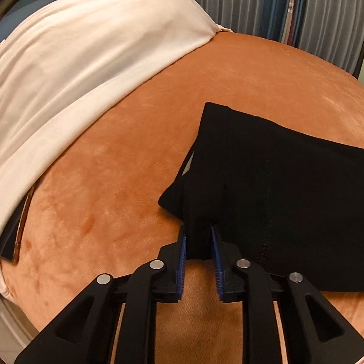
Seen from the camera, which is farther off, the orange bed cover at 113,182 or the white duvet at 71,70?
the white duvet

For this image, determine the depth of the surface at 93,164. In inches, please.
about 6.8 inches

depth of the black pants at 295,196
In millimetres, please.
about 136 millimetres

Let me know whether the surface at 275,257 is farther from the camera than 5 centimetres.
yes

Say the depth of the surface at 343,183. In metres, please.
about 0.136 metres

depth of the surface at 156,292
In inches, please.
about 2.5 inches

